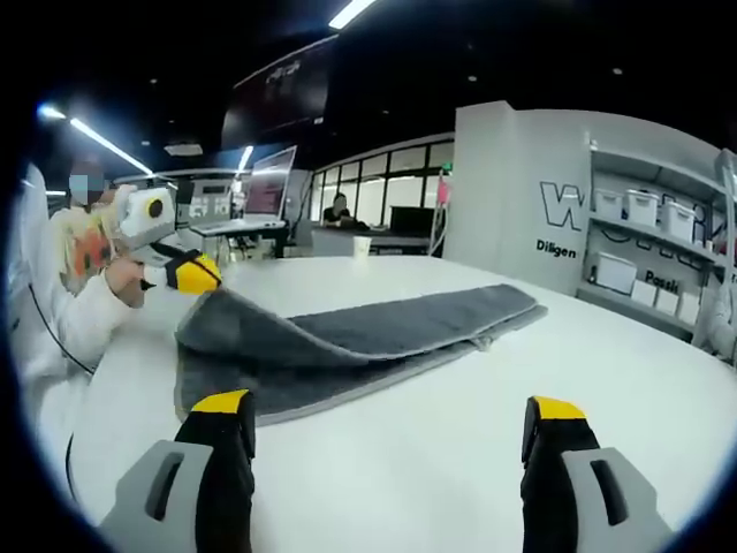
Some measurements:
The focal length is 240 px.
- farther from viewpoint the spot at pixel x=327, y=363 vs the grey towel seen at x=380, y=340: The grey towel seen at x=380, y=340.
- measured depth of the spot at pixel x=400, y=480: 12.5cm.
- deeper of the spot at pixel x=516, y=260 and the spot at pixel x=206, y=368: The spot at pixel x=516, y=260.
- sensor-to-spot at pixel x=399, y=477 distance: 12.8cm.
